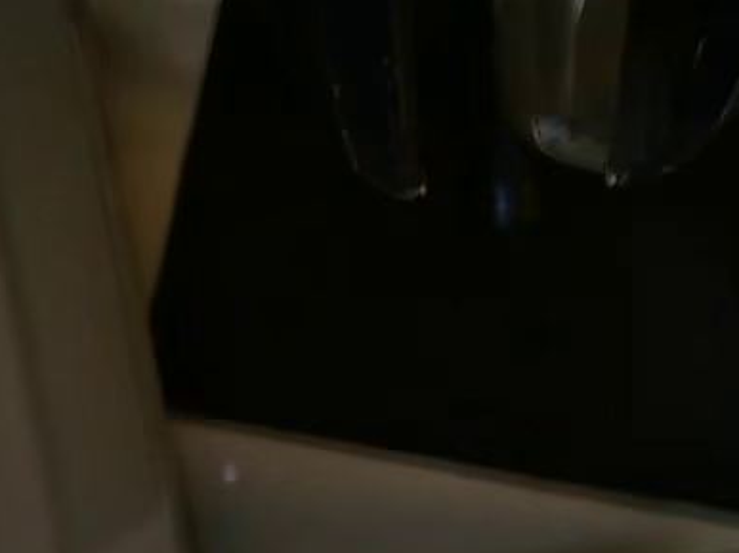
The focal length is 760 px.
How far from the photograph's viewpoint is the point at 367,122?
8.9 centimetres

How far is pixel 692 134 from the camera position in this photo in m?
0.09

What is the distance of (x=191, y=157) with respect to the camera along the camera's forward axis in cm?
67.1

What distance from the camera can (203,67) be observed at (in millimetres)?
667

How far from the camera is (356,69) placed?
0.259 feet

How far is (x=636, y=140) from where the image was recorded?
9.5 centimetres
